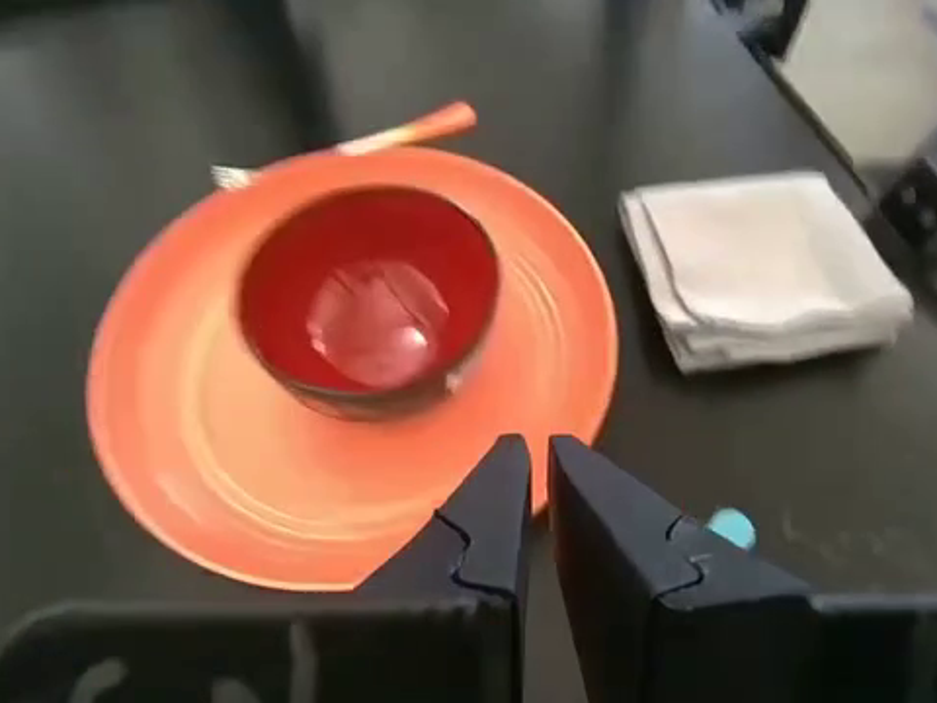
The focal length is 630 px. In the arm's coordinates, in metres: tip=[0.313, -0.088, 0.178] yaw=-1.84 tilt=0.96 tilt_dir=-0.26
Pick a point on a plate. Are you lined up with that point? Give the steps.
Plate: at (186, 430)
Going straight down, the gripper lands at: (515, 663)
Error right in the picture ≈ -0.157 m
Error up in the picture ≈ 0.098 m
Picture right, in the arm's axes = (cos(yaw), sin(yaw)) = (cos(-1.84), sin(-1.84)) = (-0.266, -0.964)
Picture up, in the arm's axes = (-sin(yaw), cos(yaw)) = (0.964, -0.266)
Move = error right × picture right + error up × picture up = -0.157 × (-0.266, -0.964) + 0.098 × (0.964, -0.266) = (0.136, 0.125) m
Goal = tip + move = (0.313, -0.088) + (0.136, 0.125) = (0.449, 0.037) m
Length of the move = √(0.136² + 0.125²) = 0.185 m
Lined up (within 0.02 m)? 0.185 ≥ 0.02, so no
